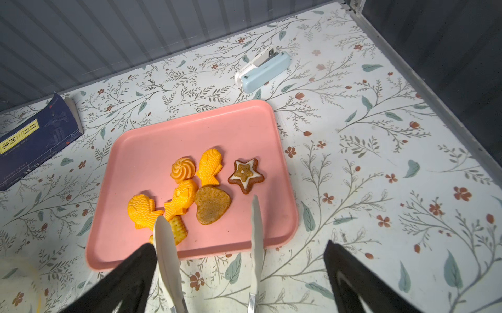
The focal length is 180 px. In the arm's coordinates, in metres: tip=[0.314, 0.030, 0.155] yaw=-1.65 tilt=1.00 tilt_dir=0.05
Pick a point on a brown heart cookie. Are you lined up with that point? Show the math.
Brown heart cookie: pixel (213, 200)
Spot straight below the gripper: (266, 259)
Error right in the picture ≈ -0.067 m
Error up in the picture ≈ 0.065 m
Picture right, in the arm's axes = (cos(yaw), sin(yaw)) = (cos(-1.65), sin(-1.65)) = (-0.079, -0.997)
Picture up, in the arm's axes = (-sin(yaw), cos(yaw)) = (0.997, -0.079)
Move = error right × picture right + error up × picture up = -0.067 × (-0.079, -0.997) + 0.065 × (0.997, -0.079) = (0.070, 0.062) m
Target = tip + move = (0.314, 0.030) + (0.070, 0.062) = (0.384, 0.092) m
Length of the move = √(0.070² + 0.062²) = 0.094 m
Lined up (within 0.02 m)? 0.094 ≥ 0.02, so no
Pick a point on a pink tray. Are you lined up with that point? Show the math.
Pink tray: pixel (238, 128)
Spot straight below the gripper: (266, 259)
Error right in the picture ≈ -0.038 m
Error up in the picture ≈ 0.182 m
Picture right, in the arm's axes = (cos(yaw), sin(yaw)) = (cos(-1.65), sin(-1.65)) = (-0.079, -0.997)
Picture up, in the arm's axes = (-sin(yaw), cos(yaw)) = (0.997, -0.079)
Move = error right × picture right + error up × picture up = -0.038 × (-0.079, -0.997) + 0.182 × (0.997, -0.079) = (0.184, 0.024) m
Target = tip + move = (0.314, 0.030) + (0.184, 0.024) = (0.498, 0.054) m
Length of the move = √(0.184² + 0.024²) = 0.186 m
Lined up (within 0.02 m)? 0.186 ≥ 0.02, so no
